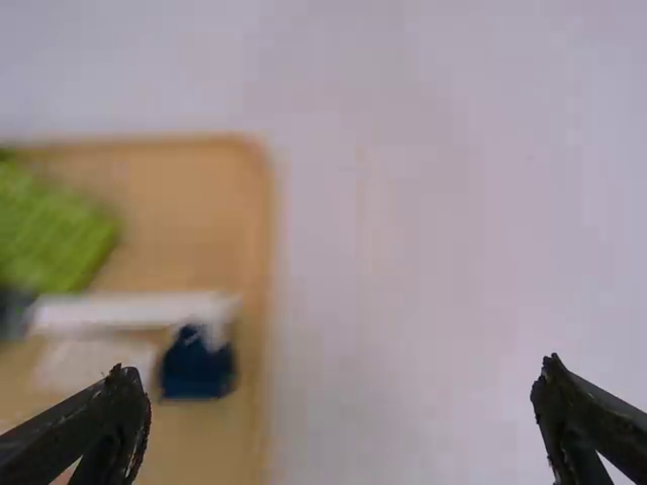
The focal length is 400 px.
the spot at pixel [19, 111] to the spot at pixel [395, 393] depth separation ... 0.072 metres
the tan tray at [193, 172] z distance from camera ... 0.268 metres
Distance (the tan tray at [193, 172], the spot at pixel [213, 43]) ... 0.117 metres
the spot at pixel [435, 62] depth value ... 0.294 metres
closer to camera (the spot at pixel [54, 198] vs the spot at pixel [213, 43]) ... the spot at pixel [54, 198]
the spot at pixel [273, 219] / the spot at pixel [54, 198] distance ... 0.139 metres
range to the spot at pixel [273, 219] ... 0.261 metres
